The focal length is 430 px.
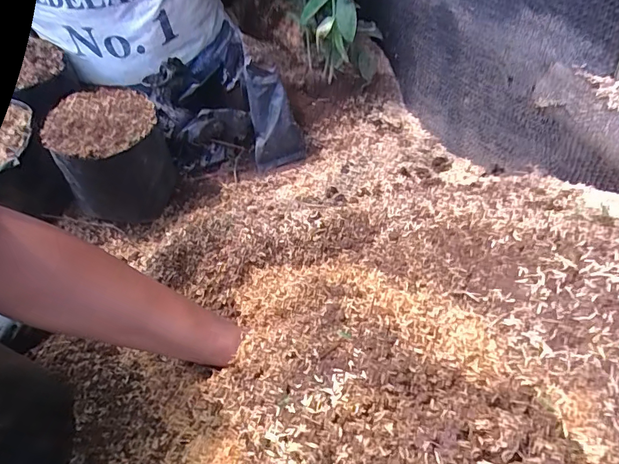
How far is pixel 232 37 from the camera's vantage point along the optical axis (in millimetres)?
947

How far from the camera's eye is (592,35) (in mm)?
522

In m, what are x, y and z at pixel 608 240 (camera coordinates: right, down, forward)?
(0.239, 0.007, 0.341)

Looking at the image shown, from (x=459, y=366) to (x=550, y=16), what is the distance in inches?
18.95

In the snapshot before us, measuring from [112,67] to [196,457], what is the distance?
27.81 inches

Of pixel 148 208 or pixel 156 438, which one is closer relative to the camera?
pixel 156 438

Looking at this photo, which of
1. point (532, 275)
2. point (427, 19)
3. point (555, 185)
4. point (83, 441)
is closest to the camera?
point (532, 275)

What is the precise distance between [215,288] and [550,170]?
0.49m

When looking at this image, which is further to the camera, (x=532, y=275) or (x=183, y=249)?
(x=183, y=249)

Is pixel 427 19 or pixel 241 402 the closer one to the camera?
pixel 241 402

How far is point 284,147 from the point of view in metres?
0.82

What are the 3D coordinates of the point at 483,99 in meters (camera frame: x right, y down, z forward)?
(0.271, -0.207, 0.666)

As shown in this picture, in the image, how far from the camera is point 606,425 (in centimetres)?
29.8

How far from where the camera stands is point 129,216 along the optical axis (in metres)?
0.69

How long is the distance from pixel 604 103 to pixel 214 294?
54.3cm

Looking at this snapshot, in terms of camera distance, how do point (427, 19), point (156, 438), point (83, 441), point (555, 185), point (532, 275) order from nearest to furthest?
point (532, 275)
point (156, 438)
point (83, 441)
point (555, 185)
point (427, 19)

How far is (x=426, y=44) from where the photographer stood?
77.2cm

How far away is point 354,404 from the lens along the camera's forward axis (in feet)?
1.10

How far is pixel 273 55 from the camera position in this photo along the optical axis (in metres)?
0.95

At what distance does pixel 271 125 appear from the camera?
0.80 m

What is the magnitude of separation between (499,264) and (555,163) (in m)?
0.27

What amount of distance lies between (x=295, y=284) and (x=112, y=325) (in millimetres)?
208

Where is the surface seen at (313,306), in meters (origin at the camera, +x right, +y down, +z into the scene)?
(0.005, 0.087, 0.501)
